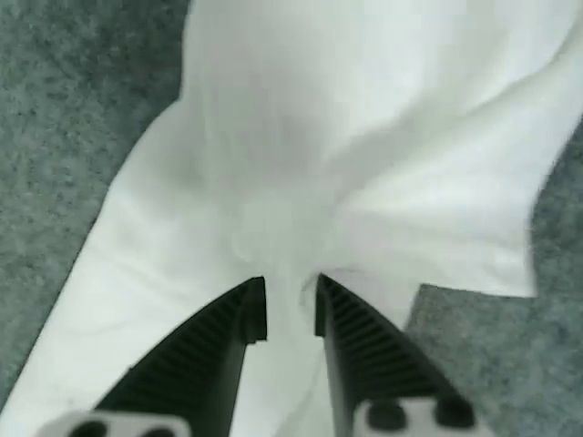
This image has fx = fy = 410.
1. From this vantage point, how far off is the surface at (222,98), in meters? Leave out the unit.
0.155
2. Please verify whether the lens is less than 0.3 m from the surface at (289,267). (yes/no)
Yes
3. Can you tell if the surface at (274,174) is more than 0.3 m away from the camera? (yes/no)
No
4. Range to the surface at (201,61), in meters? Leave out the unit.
0.152
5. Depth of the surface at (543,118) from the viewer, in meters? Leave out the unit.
0.150
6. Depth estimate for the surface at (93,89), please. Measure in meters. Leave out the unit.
0.158
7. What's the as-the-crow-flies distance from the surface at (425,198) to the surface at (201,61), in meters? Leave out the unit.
0.097
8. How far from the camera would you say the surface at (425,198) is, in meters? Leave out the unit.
0.153
